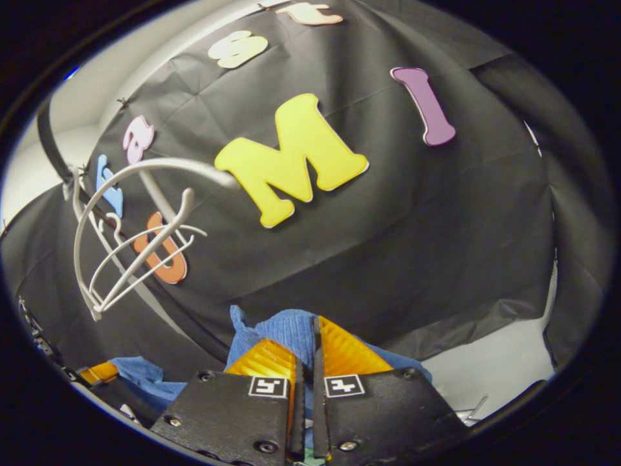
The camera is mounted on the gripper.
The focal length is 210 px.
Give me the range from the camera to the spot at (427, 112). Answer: 40.1 centimeters
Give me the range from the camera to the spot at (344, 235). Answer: 55.0 centimeters
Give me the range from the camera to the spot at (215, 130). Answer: 49.4 centimeters
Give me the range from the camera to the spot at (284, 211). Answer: 54.4 centimeters
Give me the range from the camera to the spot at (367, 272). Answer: 59.0 centimeters
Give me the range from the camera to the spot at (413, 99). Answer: 39.4 centimeters
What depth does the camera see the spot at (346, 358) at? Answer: 8.5 centimeters
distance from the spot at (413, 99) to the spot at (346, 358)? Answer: 62.7 centimeters
